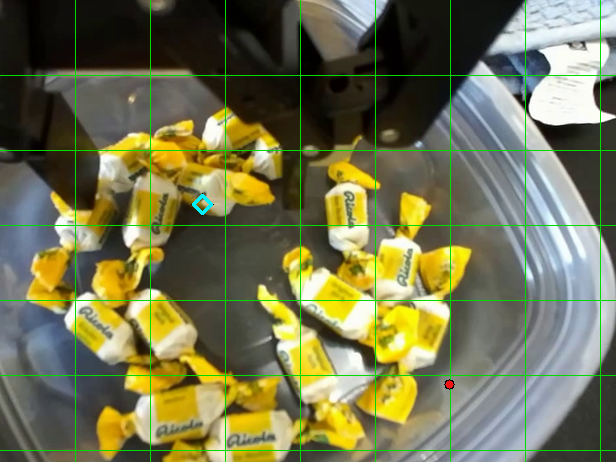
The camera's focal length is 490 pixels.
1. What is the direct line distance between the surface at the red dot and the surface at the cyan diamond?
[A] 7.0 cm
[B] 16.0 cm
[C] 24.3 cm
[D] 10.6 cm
D
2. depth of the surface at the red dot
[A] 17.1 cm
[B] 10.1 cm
A
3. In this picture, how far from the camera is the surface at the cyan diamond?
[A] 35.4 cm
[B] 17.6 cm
B
